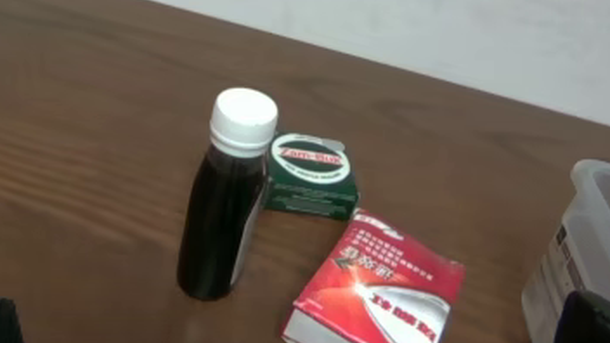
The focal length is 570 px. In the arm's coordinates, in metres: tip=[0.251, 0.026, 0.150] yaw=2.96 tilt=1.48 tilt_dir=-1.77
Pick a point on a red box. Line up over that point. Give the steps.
Red box: pixel (366, 323)
Spot straight below the gripper: below the picture
Offset right in the picture ~ 0.077 m
Offset up in the picture ~ 0.115 m
Picture right, in the arm's axes = (cos(yaw), sin(yaw)) = (cos(2.96), sin(2.96)) = (-0.984, 0.181)
Picture up, in the arm's axes = (-sin(yaw), cos(yaw)) = (-0.181, -0.984)
Move = offset right * picture right + offset up * picture up = 0.077 * (-0.984, 0.181) + 0.115 * (-0.181, -0.984) = (-0.097, -0.099) m
Goal = tip + move = (0.251, 0.026) + (-0.097, -0.099) = (0.154, -0.073) m
Distance to move = sqrt((-0.097)**2 + (-0.099)**2) = 0.139 m
Lined up before the move (within 0.02 m)? 0.139 >= 0.02, so no
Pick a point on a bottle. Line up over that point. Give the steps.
Bottle: pixel (231, 177)
Spot straight below the gripper: below the picture
Offset right in the picture ~ 0.000 m
Offset up in the picture ~ 0.146 m
Picture right, in the arm's axes = (cos(yaw), sin(yaw)) = (cos(2.96), sin(2.96)) = (-0.984, 0.181)
Picture up, in the arm's axes = (-sin(yaw), cos(yaw)) = (-0.181, -0.984)
Move = offset right * picture right + offset up * picture up = 0.000 * (-0.984, 0.181) + 0.146 * (-0.181, -0.984) = (-0.026, -0.144) m
Goal = tip + move = (0.251, 0.026) + (-0.026, -0.144) = (0.225, -0.118) m
Distance to move = sqrt((-0.026)**2 + (-0.144)**2) = 0.146 m
Lined up before the move (within 0.02 m)? 0.146 >= 0.02, so no
